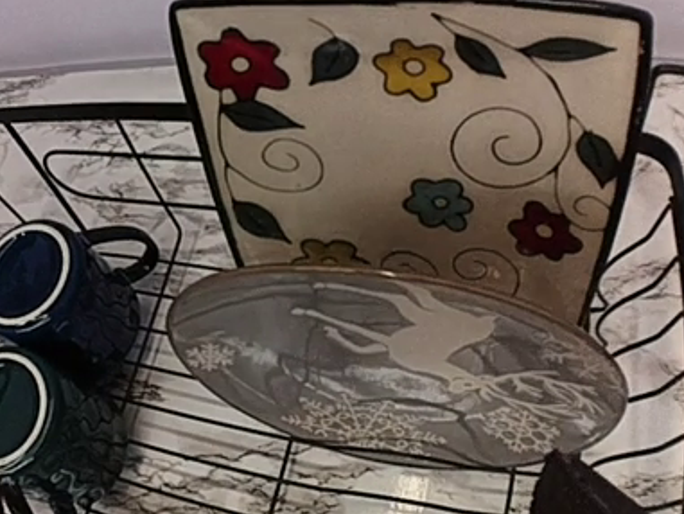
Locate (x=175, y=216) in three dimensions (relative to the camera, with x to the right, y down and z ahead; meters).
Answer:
(-0.133, -0.032, 0.480)

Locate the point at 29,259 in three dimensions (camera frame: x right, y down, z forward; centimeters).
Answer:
(-19.0, 0.4, 34.5)

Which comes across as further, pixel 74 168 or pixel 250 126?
pixel 74 168

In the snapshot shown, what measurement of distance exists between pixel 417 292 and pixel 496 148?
3.91 inches

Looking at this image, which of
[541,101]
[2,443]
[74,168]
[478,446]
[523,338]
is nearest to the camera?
[523,338]

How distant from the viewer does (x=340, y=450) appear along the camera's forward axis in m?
0.365

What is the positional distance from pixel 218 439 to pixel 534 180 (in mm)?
252

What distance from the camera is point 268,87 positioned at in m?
0.286

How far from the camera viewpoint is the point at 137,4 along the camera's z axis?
1.752ft

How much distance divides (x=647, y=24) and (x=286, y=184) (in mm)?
199

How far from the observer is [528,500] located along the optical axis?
342mm

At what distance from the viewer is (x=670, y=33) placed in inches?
18.35

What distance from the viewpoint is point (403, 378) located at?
0.974 feet

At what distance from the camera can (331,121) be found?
0.295m

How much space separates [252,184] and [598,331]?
0.241 metres

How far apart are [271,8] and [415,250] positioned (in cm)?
15.7

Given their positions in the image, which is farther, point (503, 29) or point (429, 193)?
point (429, 193)

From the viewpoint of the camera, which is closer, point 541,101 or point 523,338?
point 523,338

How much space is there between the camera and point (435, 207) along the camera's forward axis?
1.047 feet

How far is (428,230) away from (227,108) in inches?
4.89

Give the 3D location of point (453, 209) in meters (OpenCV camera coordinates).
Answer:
(0.058, -0.024, 0.317)

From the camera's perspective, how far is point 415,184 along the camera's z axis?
0.310 m

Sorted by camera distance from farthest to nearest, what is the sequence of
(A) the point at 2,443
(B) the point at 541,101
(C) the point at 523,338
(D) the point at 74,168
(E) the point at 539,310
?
(D) the point at 74,168
(A) the point at 2,443
(B) the point at 541,101
(C) the point at 523,338
(E) the point at 539,310
